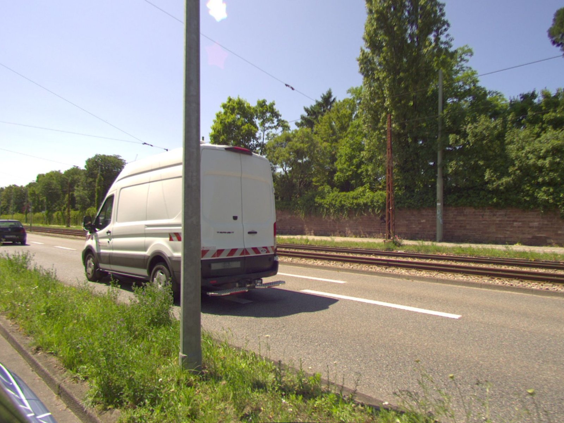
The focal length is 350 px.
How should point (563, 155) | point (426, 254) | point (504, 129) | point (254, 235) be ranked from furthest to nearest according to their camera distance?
point (504, 129), point (563, 155), point (426, 254), point (254, 235)

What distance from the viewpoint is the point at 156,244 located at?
6251 millimetres

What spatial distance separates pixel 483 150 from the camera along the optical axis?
22.9 meters

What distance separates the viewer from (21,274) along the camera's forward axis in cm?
762

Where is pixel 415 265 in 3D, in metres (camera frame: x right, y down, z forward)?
(3.96, 1.57, 10.32)

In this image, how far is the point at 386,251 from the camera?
1425 cm

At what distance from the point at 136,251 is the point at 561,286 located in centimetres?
894

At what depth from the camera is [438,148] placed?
20.6m

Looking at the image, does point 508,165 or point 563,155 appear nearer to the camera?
point 563,155

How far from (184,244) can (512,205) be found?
63.1 feet

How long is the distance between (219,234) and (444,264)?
28.7 ft

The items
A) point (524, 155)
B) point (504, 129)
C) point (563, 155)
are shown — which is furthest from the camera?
point (504, 129)

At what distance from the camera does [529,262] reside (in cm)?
1088

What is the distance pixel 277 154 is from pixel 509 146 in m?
18.3

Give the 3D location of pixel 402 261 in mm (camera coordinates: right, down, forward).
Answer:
(4208, 1682, 12147)

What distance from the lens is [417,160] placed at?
2202 cm

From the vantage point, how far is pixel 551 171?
1708 centimetres

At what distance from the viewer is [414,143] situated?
71.2ft

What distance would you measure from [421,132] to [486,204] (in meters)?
5.62

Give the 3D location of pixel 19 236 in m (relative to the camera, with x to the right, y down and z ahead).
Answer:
(-14.28, 1.32, 19.68)

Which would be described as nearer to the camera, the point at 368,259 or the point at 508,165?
the point at 368,259

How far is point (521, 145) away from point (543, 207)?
11.4 feet

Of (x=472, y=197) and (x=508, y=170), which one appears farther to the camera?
(x=472, y=197)
